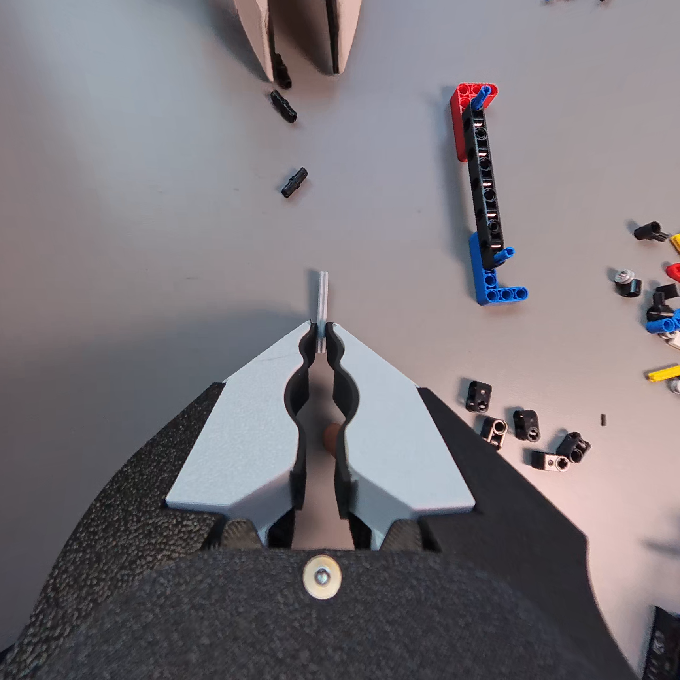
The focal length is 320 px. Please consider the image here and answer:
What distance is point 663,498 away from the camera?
17.3cm

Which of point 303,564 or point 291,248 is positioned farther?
point 291,248

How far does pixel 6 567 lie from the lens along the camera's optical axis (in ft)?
0.39

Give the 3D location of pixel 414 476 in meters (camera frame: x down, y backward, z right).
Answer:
(0.030, -0.069, 0.016)

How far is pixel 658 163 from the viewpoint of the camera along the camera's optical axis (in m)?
0.20

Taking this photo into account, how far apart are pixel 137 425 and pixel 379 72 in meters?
0.22

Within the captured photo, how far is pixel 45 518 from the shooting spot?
0.409 ft

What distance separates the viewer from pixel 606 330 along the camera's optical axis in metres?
0.18

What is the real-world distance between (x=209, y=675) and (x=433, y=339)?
0.15m

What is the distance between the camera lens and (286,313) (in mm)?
155

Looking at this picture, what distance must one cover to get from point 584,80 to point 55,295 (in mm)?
310

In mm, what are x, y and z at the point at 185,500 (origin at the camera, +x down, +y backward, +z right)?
(33, -61, -31)

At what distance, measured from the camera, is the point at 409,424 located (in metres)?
0.08

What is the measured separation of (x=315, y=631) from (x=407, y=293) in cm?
14.5

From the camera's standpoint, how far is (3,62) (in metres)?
0.15

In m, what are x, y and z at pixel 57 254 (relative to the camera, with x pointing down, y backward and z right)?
(-0.038, -0.141, -0.129)

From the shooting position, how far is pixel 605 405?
17.6cm

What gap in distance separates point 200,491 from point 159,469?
12 mm

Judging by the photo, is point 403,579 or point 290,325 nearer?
point 403,579

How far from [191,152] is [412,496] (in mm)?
179
